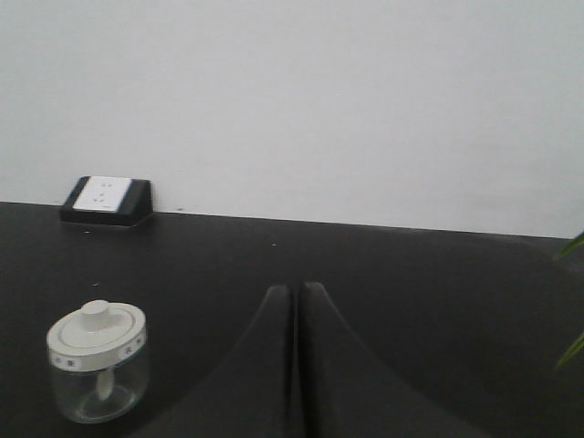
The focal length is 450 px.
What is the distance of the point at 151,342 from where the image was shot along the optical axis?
1.711 ft

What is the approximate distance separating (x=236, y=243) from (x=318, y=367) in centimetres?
71.6

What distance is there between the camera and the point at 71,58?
0.870 metres

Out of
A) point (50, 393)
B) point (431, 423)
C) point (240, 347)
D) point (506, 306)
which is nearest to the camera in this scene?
point (431, 423)

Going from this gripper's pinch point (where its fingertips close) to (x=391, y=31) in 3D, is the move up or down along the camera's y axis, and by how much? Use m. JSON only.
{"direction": "up", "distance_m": 0.320}

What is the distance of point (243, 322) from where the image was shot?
56.3 centimetres

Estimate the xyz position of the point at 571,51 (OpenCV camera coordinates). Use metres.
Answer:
(0.460, -0.248, 0.746)

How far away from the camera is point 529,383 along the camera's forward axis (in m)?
0.468

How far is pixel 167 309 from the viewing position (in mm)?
587

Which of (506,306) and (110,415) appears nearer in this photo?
(110,415)

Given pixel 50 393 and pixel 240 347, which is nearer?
pixel 240 347

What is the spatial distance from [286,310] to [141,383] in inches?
14.77

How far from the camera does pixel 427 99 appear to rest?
0.799m

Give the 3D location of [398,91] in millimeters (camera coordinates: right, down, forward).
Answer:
(189, -196, 801)

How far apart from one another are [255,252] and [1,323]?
1.186ft

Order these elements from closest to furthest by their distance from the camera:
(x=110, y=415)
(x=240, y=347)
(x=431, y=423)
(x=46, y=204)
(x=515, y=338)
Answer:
(x=431, y=423) < (x=240, y=347) < (x=110, y=415) < (x=515, y=338) < (x=46, y=204)

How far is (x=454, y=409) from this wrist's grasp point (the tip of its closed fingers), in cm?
38.4

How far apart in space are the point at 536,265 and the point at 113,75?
82.2 centimetres

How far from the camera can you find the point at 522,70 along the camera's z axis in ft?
2.508

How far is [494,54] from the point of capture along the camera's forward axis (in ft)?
2.499

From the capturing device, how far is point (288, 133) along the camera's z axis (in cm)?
85.2

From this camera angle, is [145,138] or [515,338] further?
[145,138]

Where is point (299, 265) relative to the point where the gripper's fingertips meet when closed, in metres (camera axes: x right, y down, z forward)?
(0.013, 0.071, 0.592)

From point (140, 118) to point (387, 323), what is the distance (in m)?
0.613

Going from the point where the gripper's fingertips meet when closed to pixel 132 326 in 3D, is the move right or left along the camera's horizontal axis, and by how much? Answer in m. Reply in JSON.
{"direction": "left", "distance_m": 0.144}

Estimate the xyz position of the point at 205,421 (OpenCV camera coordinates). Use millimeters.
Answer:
(-12, 30, 62)

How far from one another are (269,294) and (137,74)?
84.3 centimetres
